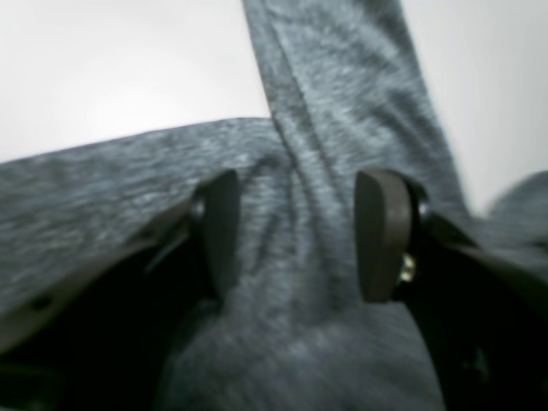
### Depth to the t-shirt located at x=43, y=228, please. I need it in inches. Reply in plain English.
The camera sees the t-shirt located at x=43, y=228 at a depth of 4 inches.

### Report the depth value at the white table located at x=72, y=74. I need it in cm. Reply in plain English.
Along the camera's viewing axis, the white table located at x=72, y=74 is 13 centimetres out.

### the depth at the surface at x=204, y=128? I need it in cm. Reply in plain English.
Relative to the camera, the surface at x=204, y=128 sits at a depth of 14 centimetres.

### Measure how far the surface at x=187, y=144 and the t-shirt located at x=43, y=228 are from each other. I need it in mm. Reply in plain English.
The vector from the surface at x=187, y=144 to the t-shirt located at x=43, y=228 has a length of 59 millimetres.

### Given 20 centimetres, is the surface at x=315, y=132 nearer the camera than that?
yep

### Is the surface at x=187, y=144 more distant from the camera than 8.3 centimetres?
yep

